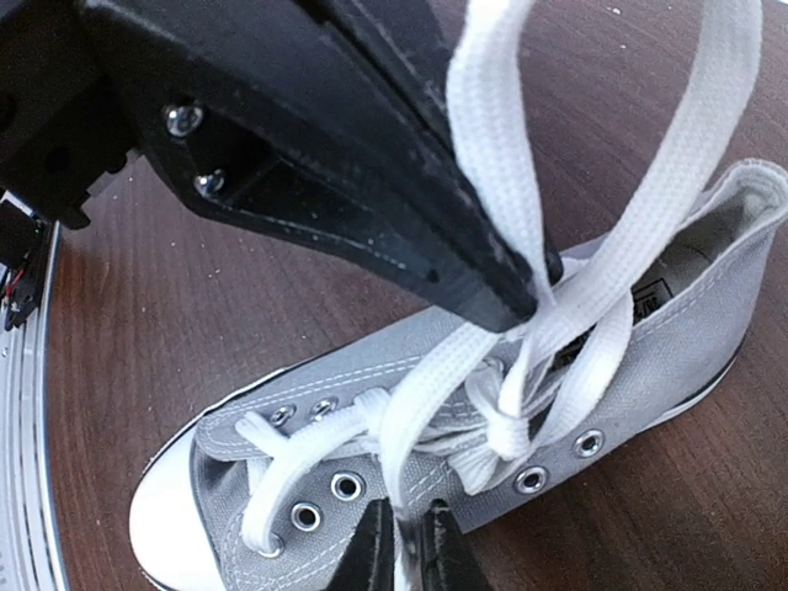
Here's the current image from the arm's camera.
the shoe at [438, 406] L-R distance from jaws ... 6 mm to the right.
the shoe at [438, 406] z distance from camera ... 78 mm.
